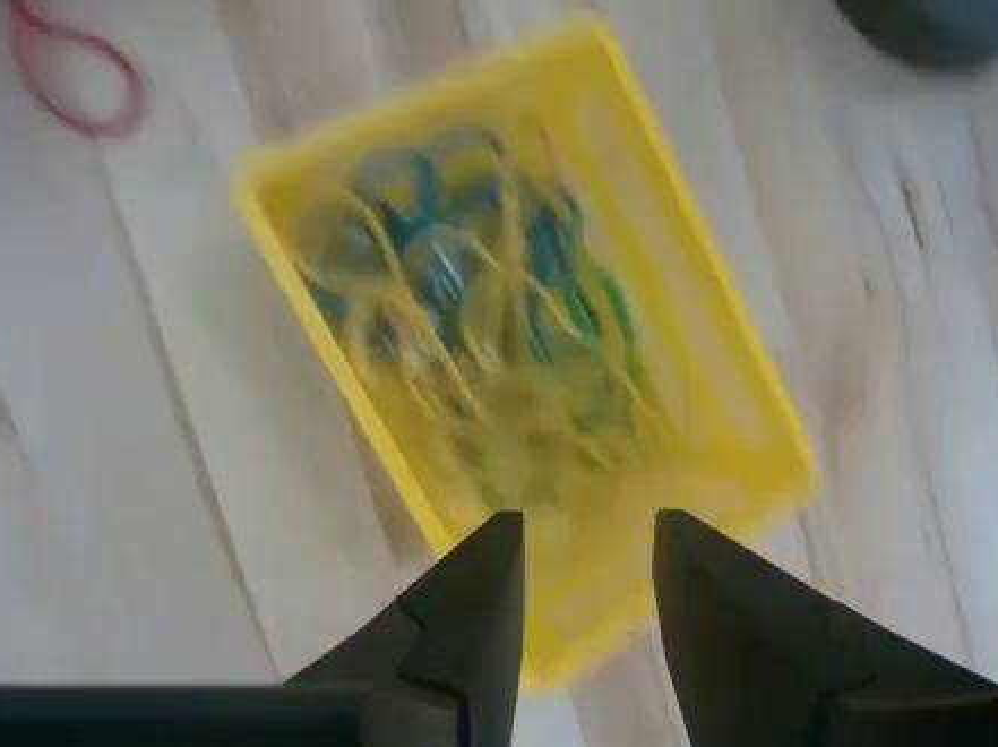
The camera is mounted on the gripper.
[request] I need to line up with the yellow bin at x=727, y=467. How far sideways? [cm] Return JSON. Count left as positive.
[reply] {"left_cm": -5.7}
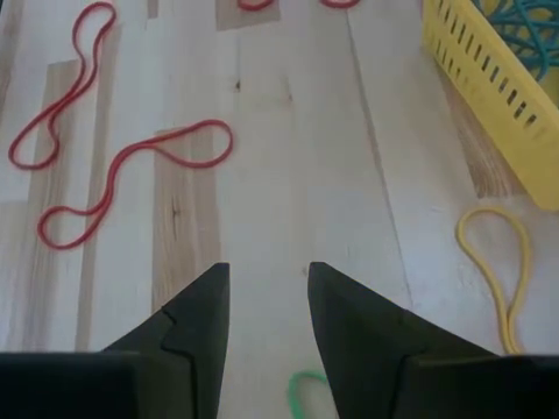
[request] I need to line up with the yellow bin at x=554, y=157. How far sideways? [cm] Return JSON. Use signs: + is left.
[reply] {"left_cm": -12.0}
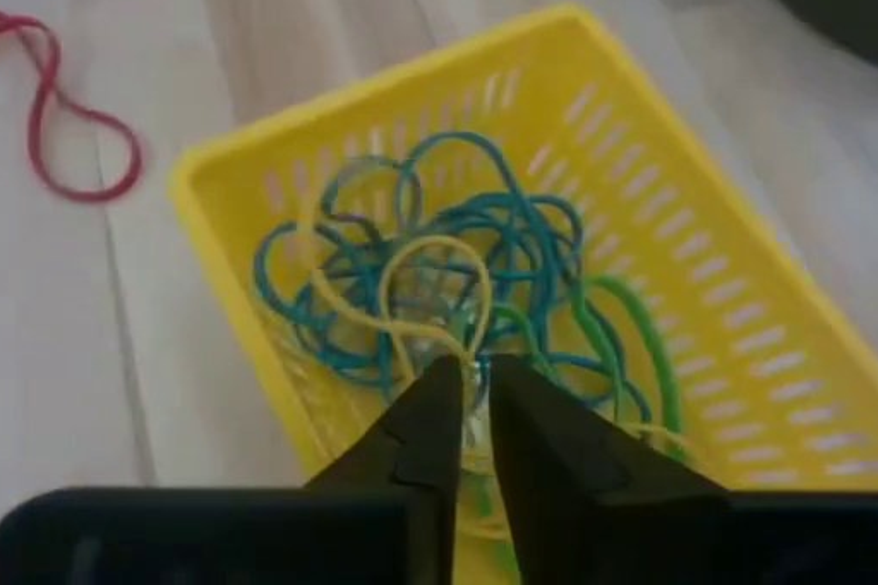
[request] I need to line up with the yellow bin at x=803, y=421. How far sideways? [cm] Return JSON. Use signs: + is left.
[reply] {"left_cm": -8.2}
